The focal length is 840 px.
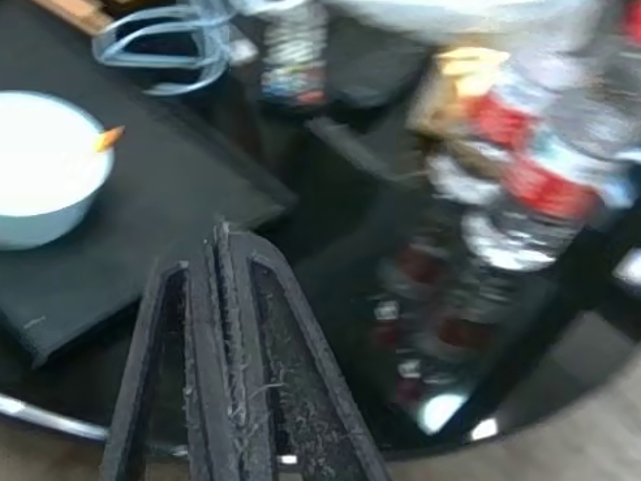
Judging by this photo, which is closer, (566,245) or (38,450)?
(566,245)

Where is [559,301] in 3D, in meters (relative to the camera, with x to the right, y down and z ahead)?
(0.172, 0.047, 0.668)

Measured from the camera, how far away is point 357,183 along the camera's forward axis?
0.695 metres

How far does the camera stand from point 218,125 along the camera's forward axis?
0.688 m

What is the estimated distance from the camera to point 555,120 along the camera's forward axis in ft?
2.031

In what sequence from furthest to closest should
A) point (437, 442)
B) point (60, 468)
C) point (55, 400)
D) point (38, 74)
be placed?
point (60, 468)
point (38, 74)
point (437, 442)
point (55, 400)

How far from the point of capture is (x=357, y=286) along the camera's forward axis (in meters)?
0.615

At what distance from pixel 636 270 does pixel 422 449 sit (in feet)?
0.914

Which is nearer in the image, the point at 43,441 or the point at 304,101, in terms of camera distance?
the point at 304,101

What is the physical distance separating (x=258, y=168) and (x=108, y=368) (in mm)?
219

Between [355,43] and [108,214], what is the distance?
0.354 meters

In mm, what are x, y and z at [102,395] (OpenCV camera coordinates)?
(-129, 92, 480)

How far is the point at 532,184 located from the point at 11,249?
0.366 m

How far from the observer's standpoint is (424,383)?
573 mm

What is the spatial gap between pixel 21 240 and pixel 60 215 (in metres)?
0.032

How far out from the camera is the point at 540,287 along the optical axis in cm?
67.4

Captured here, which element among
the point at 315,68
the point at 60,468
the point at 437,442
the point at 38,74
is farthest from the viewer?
the point at 60,468

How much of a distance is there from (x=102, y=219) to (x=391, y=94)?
31.8cm

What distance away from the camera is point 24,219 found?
50.3 centimetres

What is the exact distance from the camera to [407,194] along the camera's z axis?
2.318ft

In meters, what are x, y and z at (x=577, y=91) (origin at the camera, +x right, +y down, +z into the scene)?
(0.165, -0.097, 0.607)

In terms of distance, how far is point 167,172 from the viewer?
0.623 meters

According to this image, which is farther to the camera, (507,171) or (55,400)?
(507,171)
